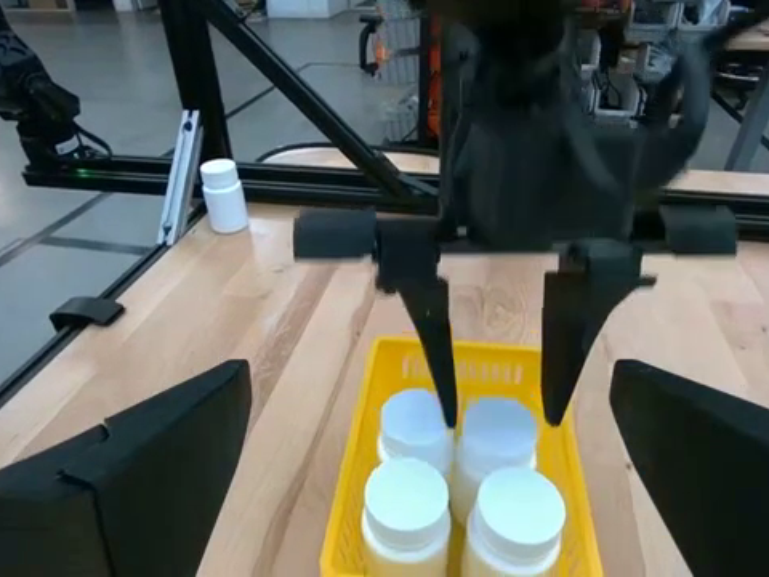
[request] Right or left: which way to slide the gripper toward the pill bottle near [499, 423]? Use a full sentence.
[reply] From the hand's current position, the pill bottle near [499, 423] is to the right.
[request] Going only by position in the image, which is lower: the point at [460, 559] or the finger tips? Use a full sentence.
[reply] In the image, the point at [460, 559] appears lower than the finger tips.
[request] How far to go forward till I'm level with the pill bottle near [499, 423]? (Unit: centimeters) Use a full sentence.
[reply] The forward distance from the fingertips along the gripper's axis to the pill bottle near [499, 423] is 12 centimeters.
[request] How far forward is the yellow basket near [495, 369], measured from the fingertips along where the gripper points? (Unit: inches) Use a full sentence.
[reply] The gripper's remaining advance to be level with the yellow basket near [495, 369] is 7 inches.
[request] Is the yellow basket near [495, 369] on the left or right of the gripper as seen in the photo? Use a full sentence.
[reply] Compared with the jaws, the yellow basket near [495, 369] is off to the right.
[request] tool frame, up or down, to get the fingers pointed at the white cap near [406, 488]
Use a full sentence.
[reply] To aim directly at the white cap near [406, 488], the end effector must shift, in its own frame, down.
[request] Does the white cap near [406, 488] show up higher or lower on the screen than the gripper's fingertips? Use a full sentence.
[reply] In the picture, the white cap near [406, 488] appears lower than the gripper's fingertips.
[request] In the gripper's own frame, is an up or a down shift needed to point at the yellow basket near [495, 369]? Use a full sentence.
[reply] In the tool frame, pointing straight at the yellow basket near [495, 369] requires the gripper to move down.
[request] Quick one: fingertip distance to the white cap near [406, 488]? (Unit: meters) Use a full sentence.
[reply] The gap between the jaw tips and the white cap near [406, 488] is about 0.13 meters.
